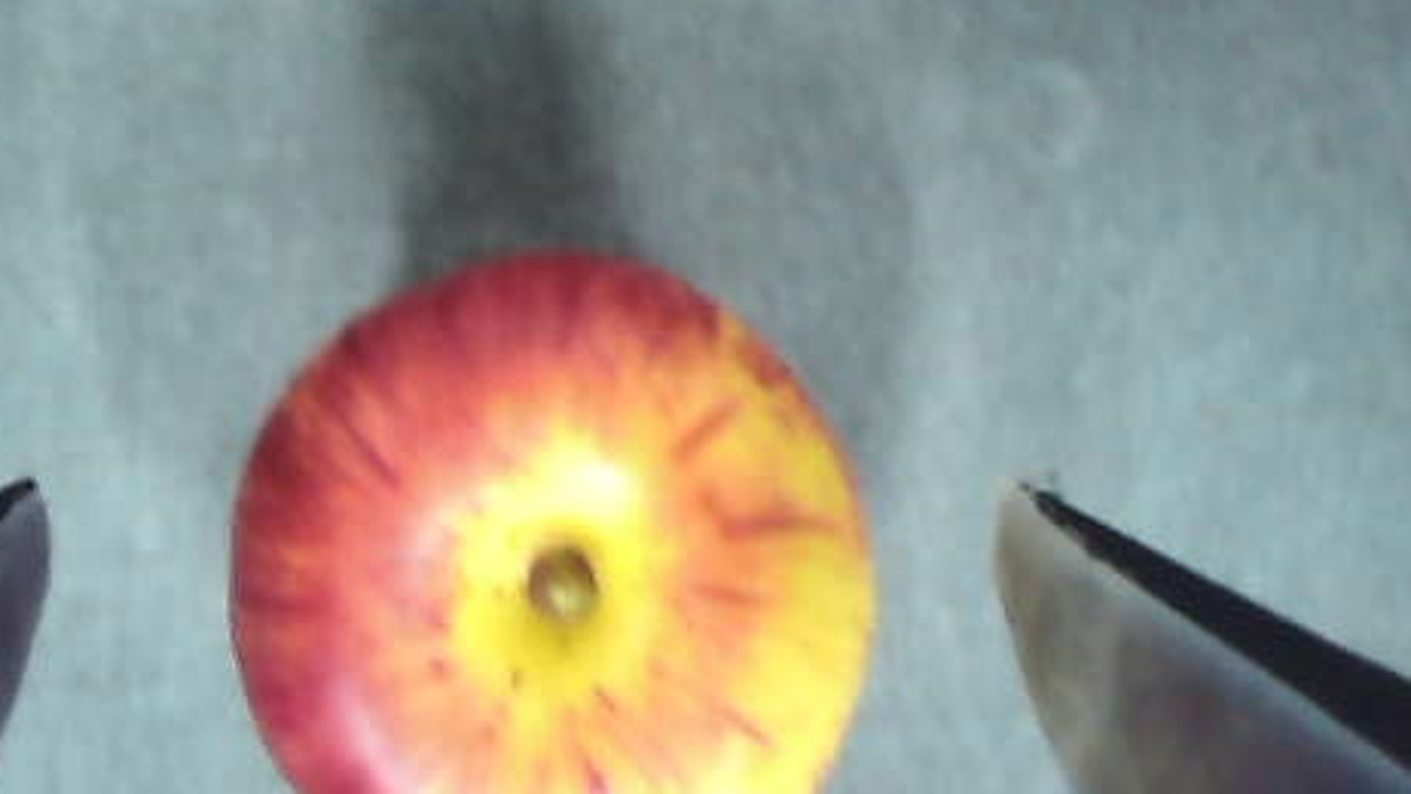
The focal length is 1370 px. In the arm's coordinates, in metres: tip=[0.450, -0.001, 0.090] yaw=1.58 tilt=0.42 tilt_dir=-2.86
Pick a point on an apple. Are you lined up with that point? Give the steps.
Apple: at (551, 578)
Spot straight below the gripper: (551, 502)
Offset right in the image ~ 0.000 m
Offset up in the image ~ -0.008 m
Image right, in the arm's axes = (cos(yaw), sin(yaw)) = (cos(1.58), sin(1.58)) = (-0.009, 1.000)
Image up, in the arm's axes = (-sin(yaw), cos(yaw)) = (-1.000, -0.009)
Move = offset right * image right + offset up * image up = 0.000 * (-0.009, 1.000) + (-0.008) * (-1.000, -0.009) = (0.008, 0.000) m
Target = tip + move = (0.450, -0.001) + (0.008, 0.000) = (0.458, -0.001) m
Length of the move = sqrt(0.008**2 + 0.000**2) = 0.008 m
Lined up (within 0.02 m)? 0.008 < 0.02, so yes
